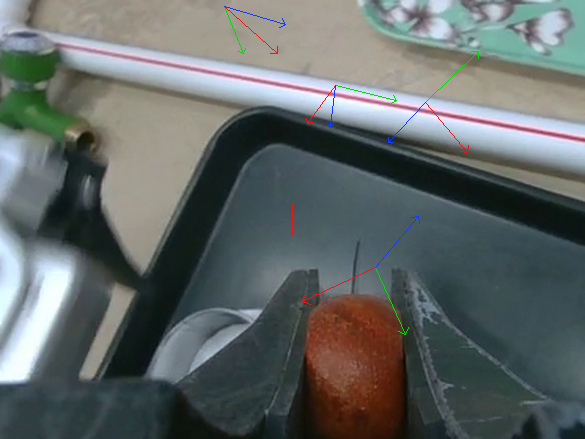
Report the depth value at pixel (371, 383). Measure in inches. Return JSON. {"value_in": 4.5}
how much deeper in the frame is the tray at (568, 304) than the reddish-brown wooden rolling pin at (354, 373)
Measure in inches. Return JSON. {"value_in": 8.2}
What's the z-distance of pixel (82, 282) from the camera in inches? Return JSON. {"value_in": 7.0}
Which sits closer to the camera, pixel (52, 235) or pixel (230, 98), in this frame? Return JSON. {"value": "pixel (52, 235)"}
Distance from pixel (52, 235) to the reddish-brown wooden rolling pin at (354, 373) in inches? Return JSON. {"value_in": 3.9}
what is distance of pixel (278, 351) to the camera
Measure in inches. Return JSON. {"value_in": 4.5}
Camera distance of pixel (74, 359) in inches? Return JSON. {"value_in": 7.5}
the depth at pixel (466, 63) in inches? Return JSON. {"value_in": 15.2}
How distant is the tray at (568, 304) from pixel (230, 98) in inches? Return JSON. {"value_in": 9.5}
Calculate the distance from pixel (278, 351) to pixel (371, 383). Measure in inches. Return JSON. {"value_in": 0.6}
